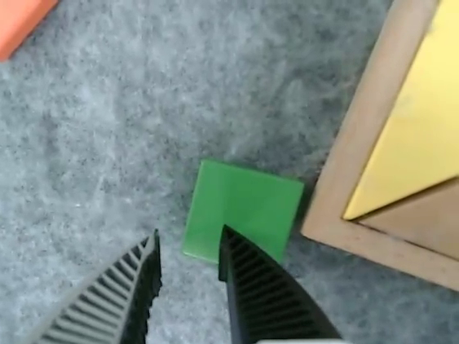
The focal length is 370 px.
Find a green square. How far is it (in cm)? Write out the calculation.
Location: (257, 203)
Opposite edges: (191, 206), (289, 229)
Apparent span = sqrt((289 - 191)^2 + (229 - 206)^2) = 101 px
True span: about 3.5 cm
Distance = focal length * true span / apparent span = 370 * 3.5 / 101 = 12.8 cm
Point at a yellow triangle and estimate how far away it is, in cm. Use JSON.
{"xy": [414, 156], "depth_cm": 11.7}
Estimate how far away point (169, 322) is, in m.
0.147
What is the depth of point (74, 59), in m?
0.134
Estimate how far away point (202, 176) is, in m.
0.127
